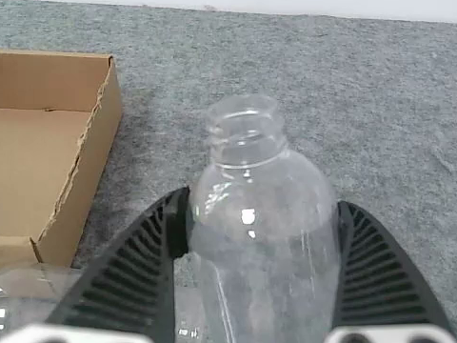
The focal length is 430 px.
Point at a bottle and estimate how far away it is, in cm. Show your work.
Pixel: (265, 232)
Endpoints: (192, 221), (336, 221)
Apparent size = 336 - 192 = 144 px
Real size ≈ 4.1 cm
Depth = focal length × real size / apparent size = 430 × 4.1 / 144 = 12.2 cm
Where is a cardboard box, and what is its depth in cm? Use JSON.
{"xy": [38, 113], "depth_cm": 32.7}
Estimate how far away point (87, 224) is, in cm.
26.1
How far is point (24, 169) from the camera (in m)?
0.29
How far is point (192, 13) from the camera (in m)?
0.46
